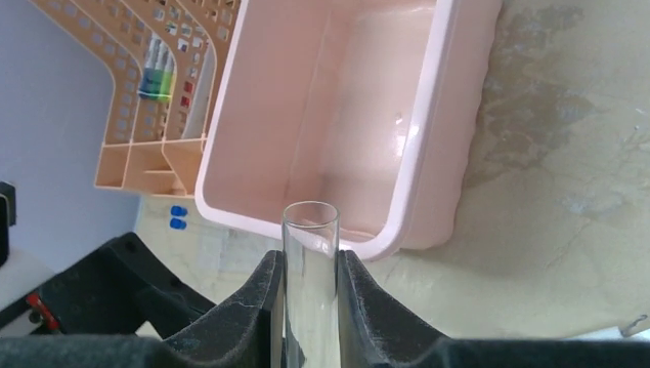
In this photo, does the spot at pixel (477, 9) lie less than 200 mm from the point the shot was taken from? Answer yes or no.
No
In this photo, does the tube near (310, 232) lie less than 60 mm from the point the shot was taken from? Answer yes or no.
No
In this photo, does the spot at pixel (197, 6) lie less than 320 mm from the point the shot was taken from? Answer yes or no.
No
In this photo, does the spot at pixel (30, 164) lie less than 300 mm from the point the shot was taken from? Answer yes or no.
No
